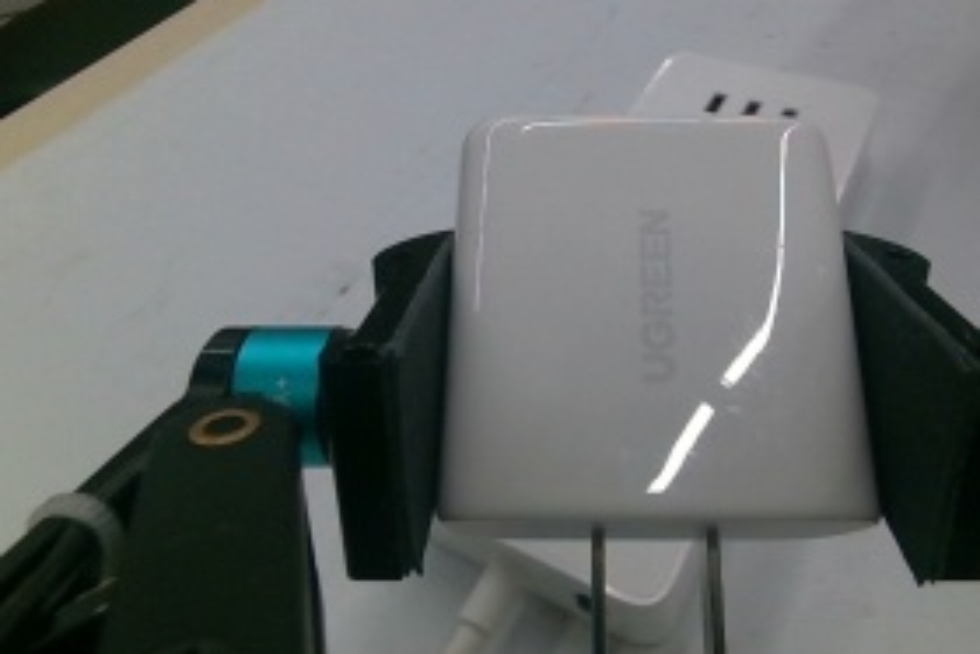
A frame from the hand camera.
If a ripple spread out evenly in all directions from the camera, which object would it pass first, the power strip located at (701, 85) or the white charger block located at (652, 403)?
the white charger block
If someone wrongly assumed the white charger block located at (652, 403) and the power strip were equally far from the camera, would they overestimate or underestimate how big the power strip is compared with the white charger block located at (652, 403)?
underestimate
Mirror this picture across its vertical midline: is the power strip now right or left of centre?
left
